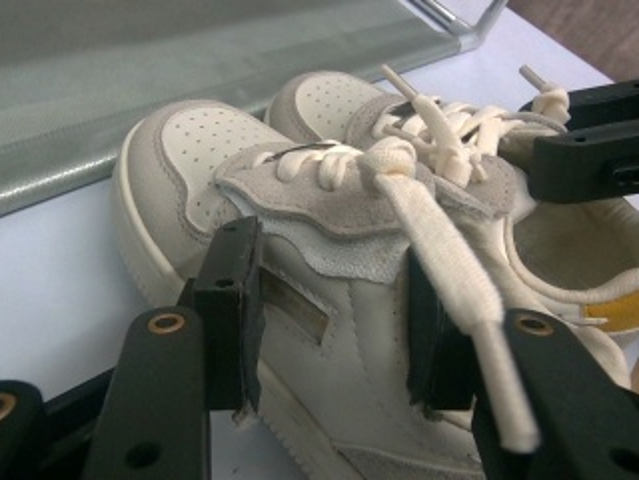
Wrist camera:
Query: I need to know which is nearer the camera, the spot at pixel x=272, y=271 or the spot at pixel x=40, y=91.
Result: The spot at pixel x=272, y=271
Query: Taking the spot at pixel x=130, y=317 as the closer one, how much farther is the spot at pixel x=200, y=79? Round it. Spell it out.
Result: Eight centimetres
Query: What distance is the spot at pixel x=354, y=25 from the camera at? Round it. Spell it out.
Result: Thirty centimetres
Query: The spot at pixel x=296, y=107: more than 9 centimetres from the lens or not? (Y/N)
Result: Y
